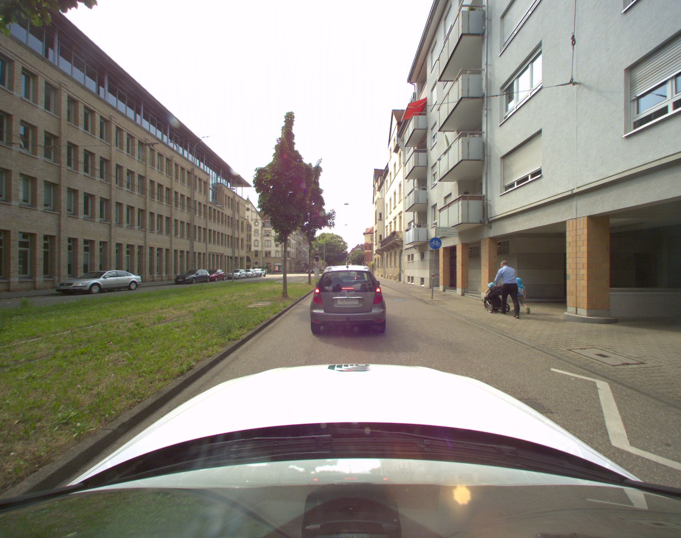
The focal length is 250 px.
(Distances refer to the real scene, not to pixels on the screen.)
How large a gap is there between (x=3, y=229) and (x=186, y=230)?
18009 millimetres

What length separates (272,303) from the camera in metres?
10.1

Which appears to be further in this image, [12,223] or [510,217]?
[12,223]

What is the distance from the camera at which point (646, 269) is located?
454 inches

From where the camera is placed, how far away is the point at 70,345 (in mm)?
4889

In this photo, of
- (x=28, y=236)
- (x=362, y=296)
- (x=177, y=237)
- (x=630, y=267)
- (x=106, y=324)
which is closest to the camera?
(x=362, y=296)

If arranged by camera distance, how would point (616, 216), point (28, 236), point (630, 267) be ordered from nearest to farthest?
point (616, 216)
point (630, 267)
point (28, 236)

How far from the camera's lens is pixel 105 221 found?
21.4 m

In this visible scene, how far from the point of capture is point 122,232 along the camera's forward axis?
22.6 metres

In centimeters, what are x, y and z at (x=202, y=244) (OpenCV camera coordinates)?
(-1988, -315, 3551)

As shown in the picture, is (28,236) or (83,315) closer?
(83,315)

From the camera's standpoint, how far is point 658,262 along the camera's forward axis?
11.4 meters

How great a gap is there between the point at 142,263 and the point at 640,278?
118 feet

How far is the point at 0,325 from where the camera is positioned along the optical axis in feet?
21.0

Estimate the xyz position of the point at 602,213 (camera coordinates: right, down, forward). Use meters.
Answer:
(6.51, -1.35, 6.45)

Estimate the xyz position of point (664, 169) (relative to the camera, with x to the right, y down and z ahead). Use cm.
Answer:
(638, -194, 509)

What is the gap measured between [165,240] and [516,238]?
32258 millimetres

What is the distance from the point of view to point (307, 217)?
20304mm

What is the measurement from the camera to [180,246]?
30620mm

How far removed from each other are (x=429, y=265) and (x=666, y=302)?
40.9 ft

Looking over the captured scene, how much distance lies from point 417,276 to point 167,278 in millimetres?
27097

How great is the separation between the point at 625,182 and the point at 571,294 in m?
2.98

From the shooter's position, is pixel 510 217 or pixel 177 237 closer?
pixel 510 217
